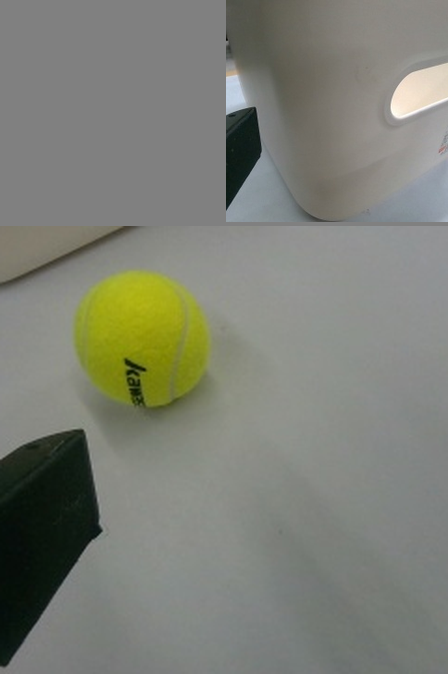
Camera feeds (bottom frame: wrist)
The ball located at 143,338 is at a depth of 7.0 in.
The width of the ball located at 143,338 is 2.4 in.
